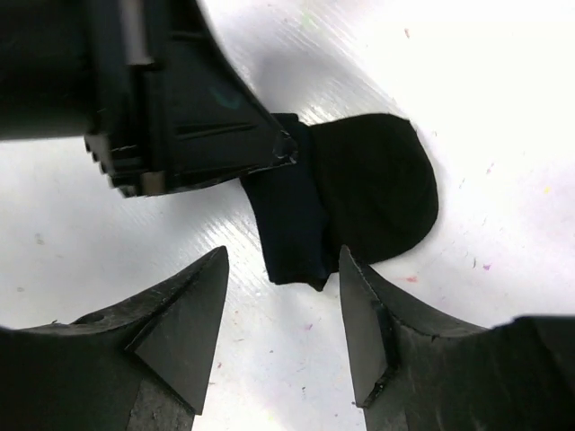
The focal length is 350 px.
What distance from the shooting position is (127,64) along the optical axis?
0.117 metres

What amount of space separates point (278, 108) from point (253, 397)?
18.5 centimetres

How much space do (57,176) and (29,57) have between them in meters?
0.180

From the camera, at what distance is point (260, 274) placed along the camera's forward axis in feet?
0.740

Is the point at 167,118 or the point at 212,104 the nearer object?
the point at 167,118

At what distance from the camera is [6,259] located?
0.267 m

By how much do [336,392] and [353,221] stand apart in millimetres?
105

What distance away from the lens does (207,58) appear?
149mm

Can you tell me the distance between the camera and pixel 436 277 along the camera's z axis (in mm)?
204

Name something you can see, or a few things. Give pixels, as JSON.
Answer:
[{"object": "folded band", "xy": [287, 224]}]

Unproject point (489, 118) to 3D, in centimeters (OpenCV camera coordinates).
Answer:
(11.2, -5.5, 20.2)

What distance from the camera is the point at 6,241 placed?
0.267 meters

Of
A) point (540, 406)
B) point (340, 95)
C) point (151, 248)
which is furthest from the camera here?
point (151, 248)

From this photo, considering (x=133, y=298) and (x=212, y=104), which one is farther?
(x=212, y=104)

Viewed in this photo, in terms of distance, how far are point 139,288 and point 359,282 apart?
0.190 meters

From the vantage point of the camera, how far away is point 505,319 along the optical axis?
0.196m

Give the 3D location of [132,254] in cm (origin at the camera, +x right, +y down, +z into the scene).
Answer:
(-11.3, 2.9, 24.5)

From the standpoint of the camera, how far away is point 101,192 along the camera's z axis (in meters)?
0.252
